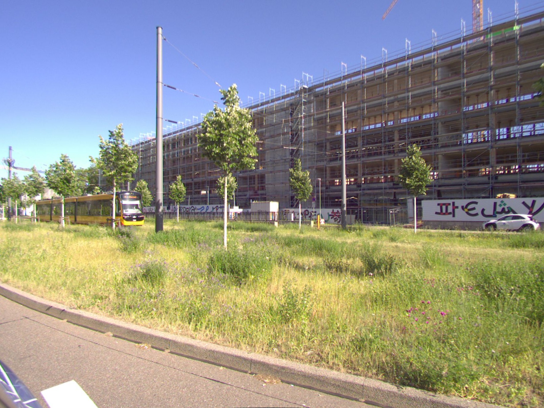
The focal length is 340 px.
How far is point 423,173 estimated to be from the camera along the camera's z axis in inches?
863

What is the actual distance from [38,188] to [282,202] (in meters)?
35.2

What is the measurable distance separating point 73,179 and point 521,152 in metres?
42.2

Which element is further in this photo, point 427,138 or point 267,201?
point 267,201

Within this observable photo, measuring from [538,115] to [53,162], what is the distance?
47.8 m

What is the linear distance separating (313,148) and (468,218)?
26692 millimetres

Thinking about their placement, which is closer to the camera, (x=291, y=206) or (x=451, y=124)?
(x=451, y=124)

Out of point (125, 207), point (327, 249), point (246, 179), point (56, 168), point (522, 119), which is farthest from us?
point (246, 179)

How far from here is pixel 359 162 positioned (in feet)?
150

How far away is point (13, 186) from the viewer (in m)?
39.0

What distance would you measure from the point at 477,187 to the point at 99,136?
35.9 meters

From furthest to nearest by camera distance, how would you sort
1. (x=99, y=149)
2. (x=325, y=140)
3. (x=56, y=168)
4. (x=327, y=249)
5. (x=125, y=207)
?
1. (x=325, y=140)
2. (x=125, y=207)
3. (x=56, y=168)
4. (x=99, y=149)
5. (x=327, y=249)

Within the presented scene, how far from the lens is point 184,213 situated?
56693 mm

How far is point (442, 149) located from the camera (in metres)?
40.0

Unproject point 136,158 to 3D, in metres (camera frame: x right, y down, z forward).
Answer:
(-7.56, -2.48, 18.88)

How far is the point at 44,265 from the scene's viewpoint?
7565mm

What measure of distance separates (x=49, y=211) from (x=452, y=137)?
5509 centimetres

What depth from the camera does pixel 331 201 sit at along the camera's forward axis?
5681 cm

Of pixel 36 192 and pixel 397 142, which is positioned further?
pixel 397 142

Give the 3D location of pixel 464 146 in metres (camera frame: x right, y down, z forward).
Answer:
(21.81, -6.34, 38.40)

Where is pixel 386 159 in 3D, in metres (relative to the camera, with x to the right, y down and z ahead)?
(14.58, -5.52, 43.09)

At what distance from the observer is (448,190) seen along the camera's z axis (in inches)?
1554

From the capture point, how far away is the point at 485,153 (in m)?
39.7
